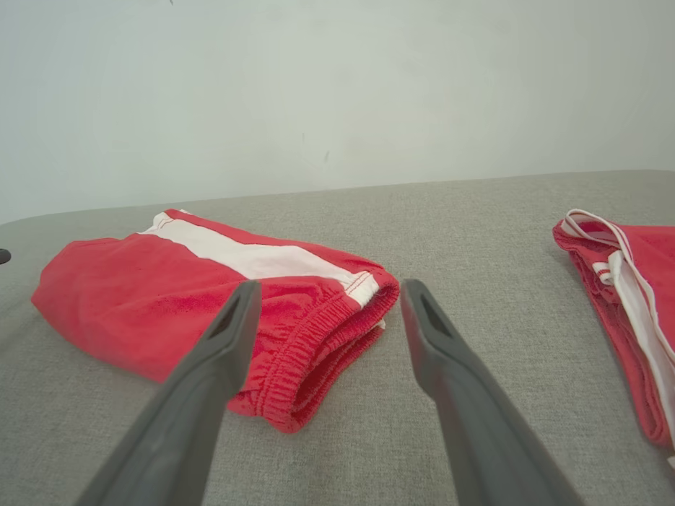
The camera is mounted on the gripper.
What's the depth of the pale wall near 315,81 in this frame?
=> ~532 millimetres
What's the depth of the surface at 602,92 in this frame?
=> ~488 millimetres
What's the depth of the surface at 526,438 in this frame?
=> ~60 millimetres
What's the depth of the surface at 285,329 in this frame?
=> ~178 millimetres
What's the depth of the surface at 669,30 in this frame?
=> ~441 millimetres
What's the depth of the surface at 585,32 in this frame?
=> ~457 millimetres
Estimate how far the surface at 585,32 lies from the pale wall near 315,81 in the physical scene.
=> ~361 millimetres
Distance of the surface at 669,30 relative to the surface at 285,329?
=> ~613 millimetres
